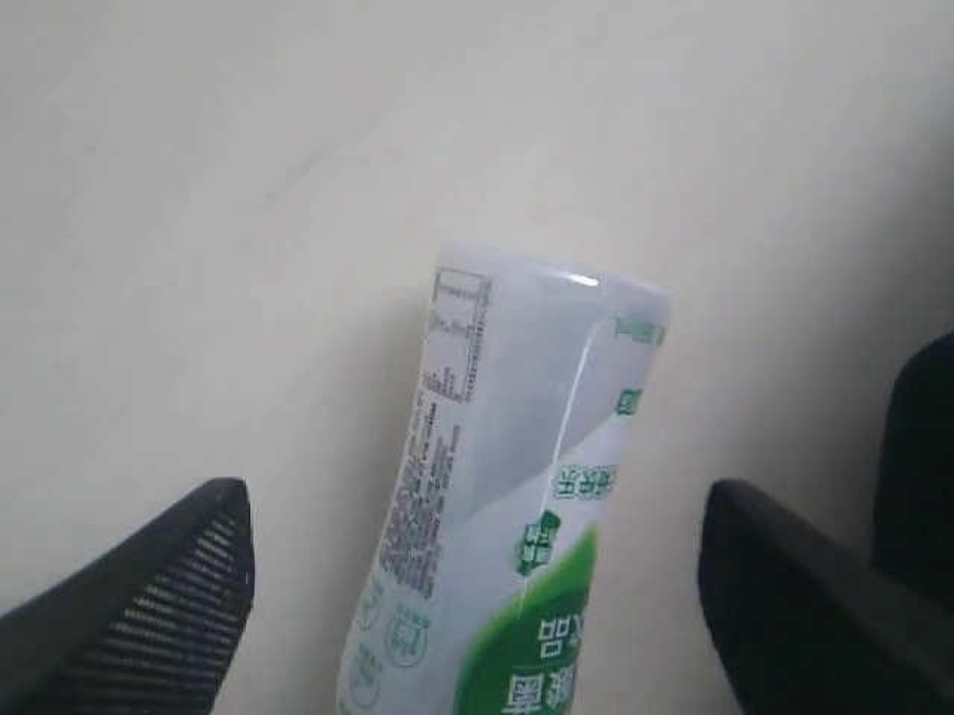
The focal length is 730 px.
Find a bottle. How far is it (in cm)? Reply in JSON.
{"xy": [507, 449], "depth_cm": 17.2}
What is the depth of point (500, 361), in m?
0.171
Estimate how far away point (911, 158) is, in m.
0.210
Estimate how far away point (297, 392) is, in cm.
24.9
